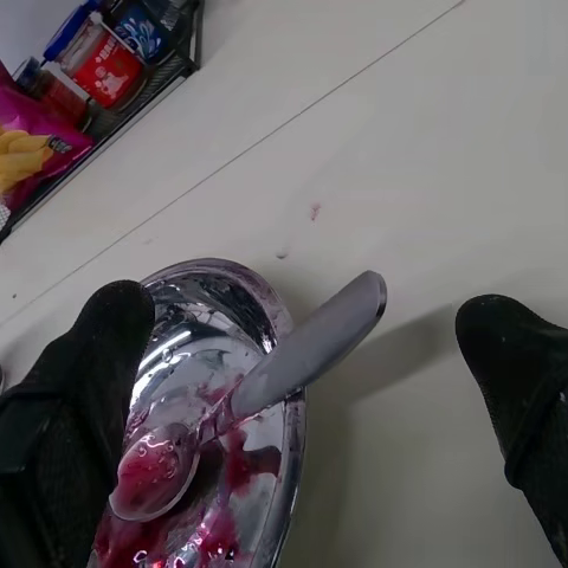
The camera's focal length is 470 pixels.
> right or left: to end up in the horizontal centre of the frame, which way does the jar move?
right
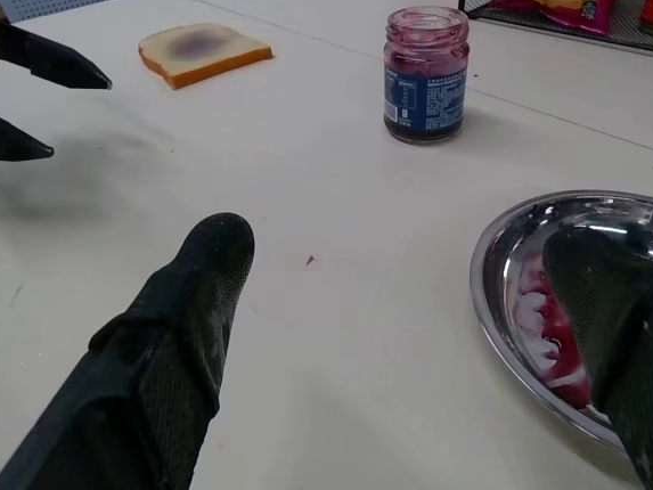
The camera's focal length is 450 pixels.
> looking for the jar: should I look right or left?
right
